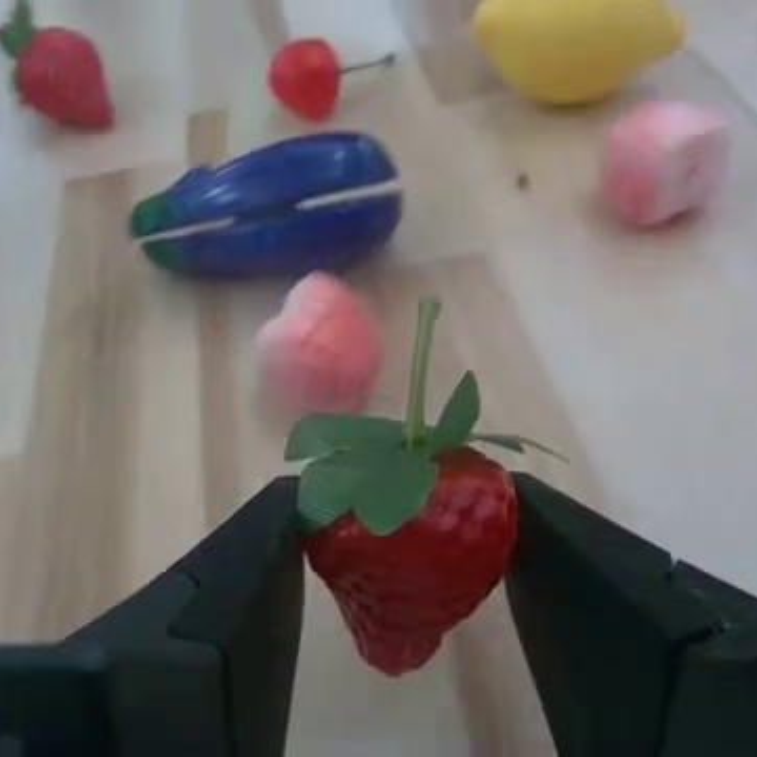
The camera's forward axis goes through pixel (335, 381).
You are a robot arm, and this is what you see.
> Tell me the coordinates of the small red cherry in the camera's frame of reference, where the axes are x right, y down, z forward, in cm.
(-1.0, -10.0, 22.3)
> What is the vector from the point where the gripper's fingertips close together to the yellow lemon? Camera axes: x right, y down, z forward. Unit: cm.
(5.9, -11.8, 9.0)
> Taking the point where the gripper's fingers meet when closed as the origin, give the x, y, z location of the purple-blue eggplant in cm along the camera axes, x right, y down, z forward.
(-2.8, -6.3, 6.2)
